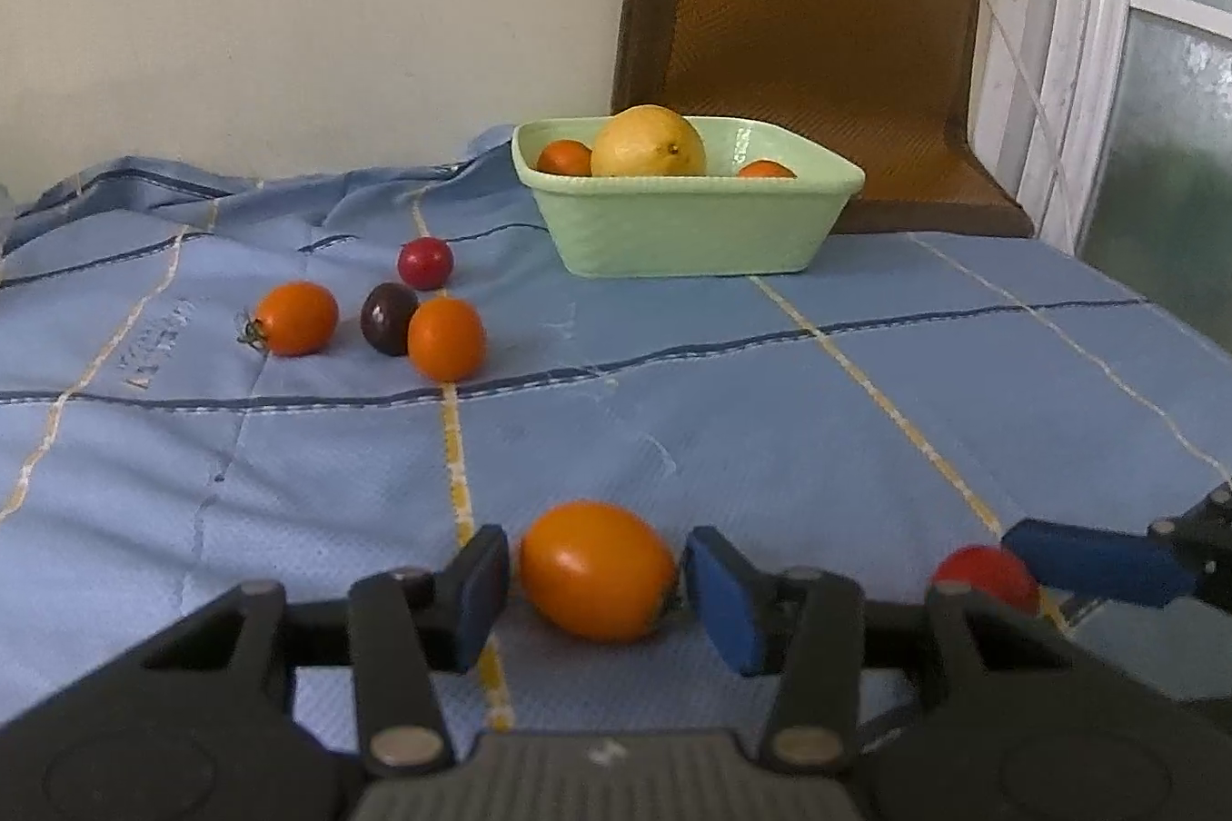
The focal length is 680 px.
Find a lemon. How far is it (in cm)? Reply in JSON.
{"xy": [650, 144], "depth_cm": 34.7}
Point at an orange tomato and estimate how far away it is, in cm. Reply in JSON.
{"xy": [597, 571], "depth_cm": 13.7}
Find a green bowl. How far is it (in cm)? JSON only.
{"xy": [681, 226], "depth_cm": 30.7}
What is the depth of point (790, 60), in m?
0.478
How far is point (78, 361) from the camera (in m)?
0.227
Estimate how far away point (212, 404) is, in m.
0.212
